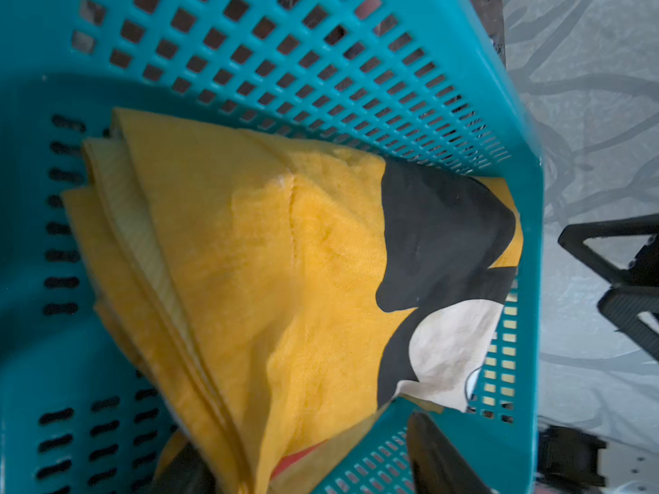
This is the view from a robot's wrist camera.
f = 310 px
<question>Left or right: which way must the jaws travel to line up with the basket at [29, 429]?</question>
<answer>left</answer>
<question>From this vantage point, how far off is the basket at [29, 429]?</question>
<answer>10.1 centimeters</answer>
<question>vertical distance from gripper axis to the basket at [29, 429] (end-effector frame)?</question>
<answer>0.6 centimeters down</answer>
